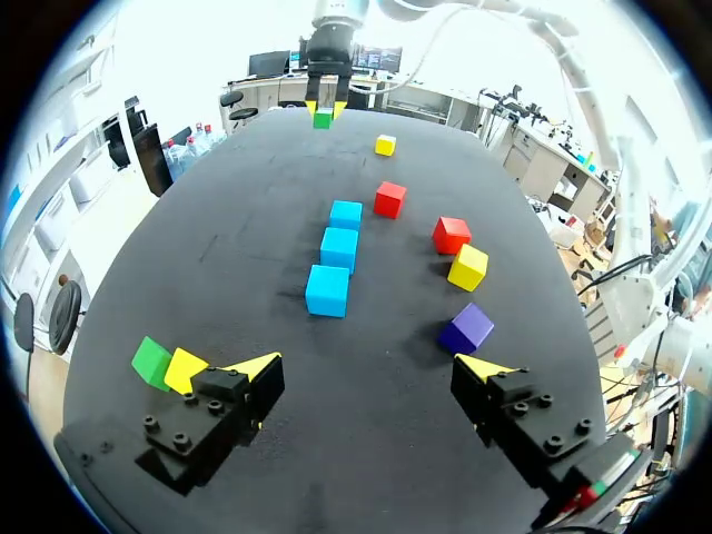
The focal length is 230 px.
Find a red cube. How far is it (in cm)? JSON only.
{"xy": [451, 234], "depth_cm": 23.1}
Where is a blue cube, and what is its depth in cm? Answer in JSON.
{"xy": [327, 286], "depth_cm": 17.5}
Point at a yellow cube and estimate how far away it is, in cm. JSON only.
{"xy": [468, 269], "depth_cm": 20.7}
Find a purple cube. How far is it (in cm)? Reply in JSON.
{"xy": [468, 330], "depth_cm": 16.4}
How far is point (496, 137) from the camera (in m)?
1.799
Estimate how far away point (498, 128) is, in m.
1.731
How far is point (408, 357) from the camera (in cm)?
17.7
